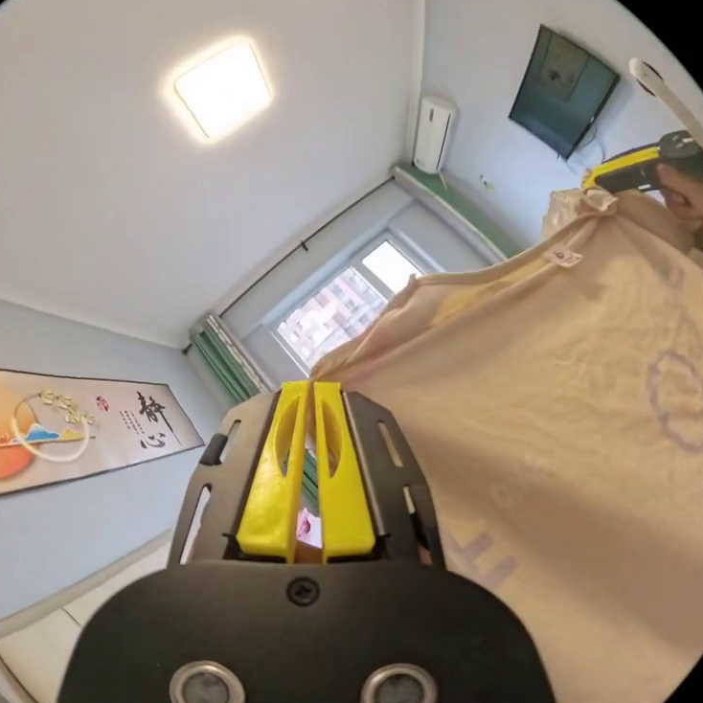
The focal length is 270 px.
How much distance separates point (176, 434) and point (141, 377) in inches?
20.93

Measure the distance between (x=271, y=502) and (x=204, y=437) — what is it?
2125 millimetres

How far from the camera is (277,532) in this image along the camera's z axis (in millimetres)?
56

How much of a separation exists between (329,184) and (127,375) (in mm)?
2347

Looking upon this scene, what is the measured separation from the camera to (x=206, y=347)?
7.774 ft

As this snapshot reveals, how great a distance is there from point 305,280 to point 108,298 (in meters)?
1.737

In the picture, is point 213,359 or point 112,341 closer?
point 112,341

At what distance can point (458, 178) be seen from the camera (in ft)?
8.177

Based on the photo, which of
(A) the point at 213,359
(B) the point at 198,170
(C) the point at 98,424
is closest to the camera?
(C) the point at 98,424

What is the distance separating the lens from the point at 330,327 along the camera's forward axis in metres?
2.694

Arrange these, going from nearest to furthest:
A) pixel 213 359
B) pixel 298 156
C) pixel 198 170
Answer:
1. pixel 198 170
2. pixel 298 156
3. pixel 213 359

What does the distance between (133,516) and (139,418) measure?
2.327ft

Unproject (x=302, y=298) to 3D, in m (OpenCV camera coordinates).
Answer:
(-0.498, -0.552, 2.736)

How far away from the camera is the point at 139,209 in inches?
47.81

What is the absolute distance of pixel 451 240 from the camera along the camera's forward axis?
2711 mm

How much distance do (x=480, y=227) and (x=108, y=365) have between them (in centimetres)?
350.5

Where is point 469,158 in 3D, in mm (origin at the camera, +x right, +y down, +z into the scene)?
(1201, -1896, 2181)

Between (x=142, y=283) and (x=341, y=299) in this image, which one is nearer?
(x=142, y=283)

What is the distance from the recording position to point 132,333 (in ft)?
6.010

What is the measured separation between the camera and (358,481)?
73 millimetres

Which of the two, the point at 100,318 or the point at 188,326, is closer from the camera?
the point at 100,318

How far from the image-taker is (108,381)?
4.180ft

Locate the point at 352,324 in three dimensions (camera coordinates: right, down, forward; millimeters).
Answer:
(16, -273, 2704)
